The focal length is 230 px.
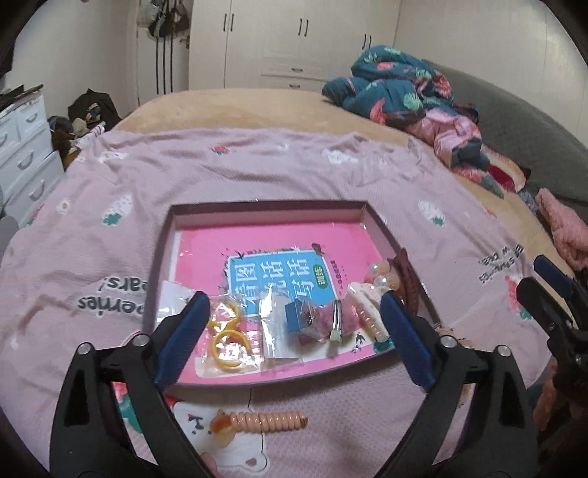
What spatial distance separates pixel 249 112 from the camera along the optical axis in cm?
80.6

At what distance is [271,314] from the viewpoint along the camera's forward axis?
209 mm

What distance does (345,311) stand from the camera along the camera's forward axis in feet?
0.689

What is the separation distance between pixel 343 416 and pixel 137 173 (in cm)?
50.9

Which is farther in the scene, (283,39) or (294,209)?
(283,39)

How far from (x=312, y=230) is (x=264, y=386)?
224mm

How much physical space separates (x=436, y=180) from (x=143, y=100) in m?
3.409

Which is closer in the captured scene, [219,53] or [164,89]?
[219,53]

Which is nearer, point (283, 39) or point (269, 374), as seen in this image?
point (269, 374)

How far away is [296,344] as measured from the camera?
7.95 inches

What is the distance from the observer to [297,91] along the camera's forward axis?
1414 millimetres

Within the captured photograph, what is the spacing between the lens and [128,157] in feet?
1.343

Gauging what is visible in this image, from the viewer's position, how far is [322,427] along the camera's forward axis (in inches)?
5.74

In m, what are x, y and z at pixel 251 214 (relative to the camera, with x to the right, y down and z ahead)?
(-0.061, -0.028, 0.318)

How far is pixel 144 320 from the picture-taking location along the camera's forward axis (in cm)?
16.3

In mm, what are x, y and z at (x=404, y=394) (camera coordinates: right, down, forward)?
(116, 167, 171)

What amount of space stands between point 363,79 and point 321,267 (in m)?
1.276
